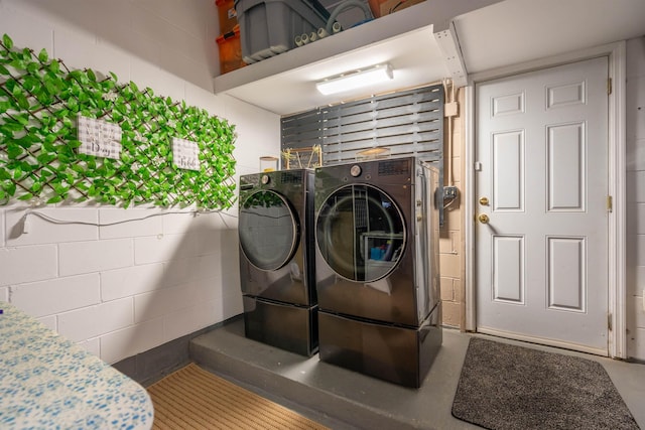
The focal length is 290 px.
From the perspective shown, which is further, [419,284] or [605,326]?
[605,326]

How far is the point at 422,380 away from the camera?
1.66m

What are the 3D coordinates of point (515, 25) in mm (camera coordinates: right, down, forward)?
(1128, -1107, 1694)

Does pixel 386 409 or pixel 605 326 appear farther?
pixel 605 326

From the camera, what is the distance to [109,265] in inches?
70.9

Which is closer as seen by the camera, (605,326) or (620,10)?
(620,10)

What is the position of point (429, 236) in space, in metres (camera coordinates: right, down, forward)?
(0.67, 0.13, 1.82)

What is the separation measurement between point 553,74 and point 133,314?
11.1ft

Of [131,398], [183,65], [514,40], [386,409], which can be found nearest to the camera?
[131,398]

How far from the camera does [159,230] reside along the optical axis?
2068 millimetres

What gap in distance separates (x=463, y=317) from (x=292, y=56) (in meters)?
2.43

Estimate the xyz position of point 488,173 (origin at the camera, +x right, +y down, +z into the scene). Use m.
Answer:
(1.33, -0.33, 2.32)

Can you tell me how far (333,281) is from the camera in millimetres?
1818

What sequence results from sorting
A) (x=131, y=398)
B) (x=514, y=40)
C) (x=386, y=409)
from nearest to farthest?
(x=131, y=398)
(x=386, y=409)
(x=514, y=40)

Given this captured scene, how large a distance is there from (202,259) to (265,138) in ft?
4.56

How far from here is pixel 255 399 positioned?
1802 mm

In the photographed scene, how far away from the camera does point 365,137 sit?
2.73 metres

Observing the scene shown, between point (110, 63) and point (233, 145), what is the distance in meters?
1.01

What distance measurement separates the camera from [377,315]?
1.68 m

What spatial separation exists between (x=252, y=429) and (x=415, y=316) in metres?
1.07

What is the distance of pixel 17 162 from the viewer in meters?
1.44

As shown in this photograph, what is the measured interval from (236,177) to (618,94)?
9.37 ft

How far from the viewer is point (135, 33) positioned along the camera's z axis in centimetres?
196
